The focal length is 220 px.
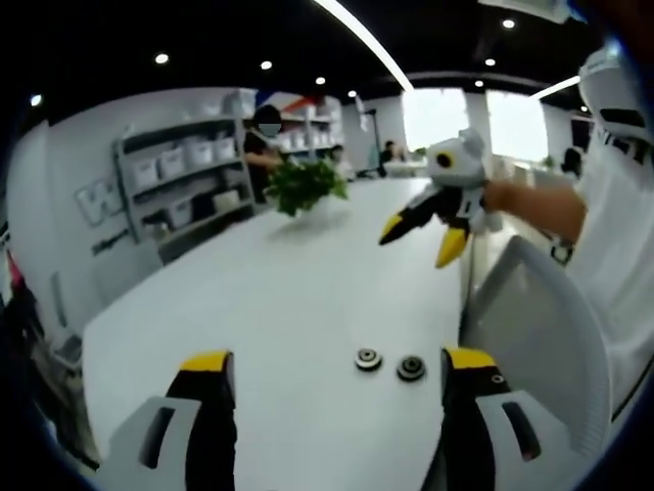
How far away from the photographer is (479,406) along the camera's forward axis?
0.169 ft

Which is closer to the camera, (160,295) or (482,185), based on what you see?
(482,185)

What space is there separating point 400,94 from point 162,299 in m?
5.284

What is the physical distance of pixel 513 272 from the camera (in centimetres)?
26.2

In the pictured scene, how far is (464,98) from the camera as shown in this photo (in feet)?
10.293

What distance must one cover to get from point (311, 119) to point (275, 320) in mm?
3637

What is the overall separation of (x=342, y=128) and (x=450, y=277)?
15.720 ft

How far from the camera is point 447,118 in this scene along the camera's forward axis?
351.3 cm

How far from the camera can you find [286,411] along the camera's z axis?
25.0cm

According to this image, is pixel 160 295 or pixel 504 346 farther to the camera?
pixel 160 295

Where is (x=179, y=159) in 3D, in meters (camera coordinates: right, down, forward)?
(-1.492, -0.887, 1.582)

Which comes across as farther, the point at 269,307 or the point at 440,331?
the point at 269,307

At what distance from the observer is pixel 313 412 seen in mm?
247

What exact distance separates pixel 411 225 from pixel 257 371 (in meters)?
0.348

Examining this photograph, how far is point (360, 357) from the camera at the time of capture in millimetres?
311

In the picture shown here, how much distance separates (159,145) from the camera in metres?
1.632

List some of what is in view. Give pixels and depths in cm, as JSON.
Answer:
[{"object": "wheels", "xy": [368, 358], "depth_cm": 30.4}]

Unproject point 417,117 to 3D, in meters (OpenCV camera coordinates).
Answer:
(1.845, -2.906, 3.828)
